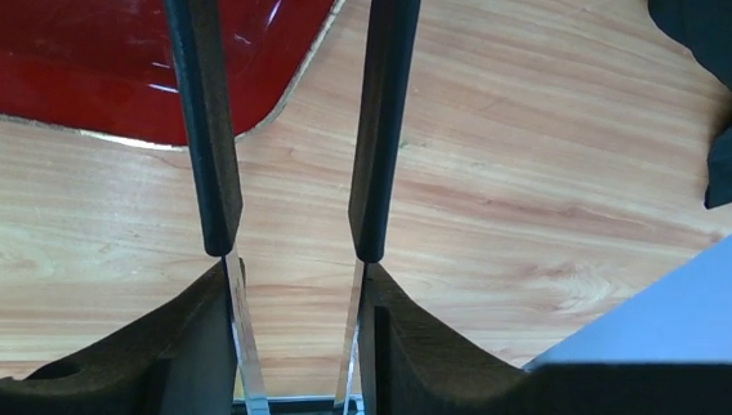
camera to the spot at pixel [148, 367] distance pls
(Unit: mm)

72

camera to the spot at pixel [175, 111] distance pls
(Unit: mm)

172

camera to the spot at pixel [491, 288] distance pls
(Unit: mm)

362

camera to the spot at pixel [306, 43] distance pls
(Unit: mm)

151

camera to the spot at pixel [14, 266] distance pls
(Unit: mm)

230

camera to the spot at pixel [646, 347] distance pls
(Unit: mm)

499

